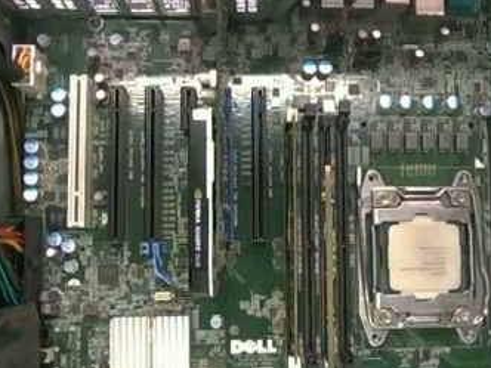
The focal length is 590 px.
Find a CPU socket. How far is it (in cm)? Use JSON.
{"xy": [420, 244], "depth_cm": 34.3}
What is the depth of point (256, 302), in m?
0.341
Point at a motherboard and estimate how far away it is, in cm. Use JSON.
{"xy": [295, 207], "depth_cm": 34.3}
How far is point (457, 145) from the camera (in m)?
0.351
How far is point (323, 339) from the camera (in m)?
0.340
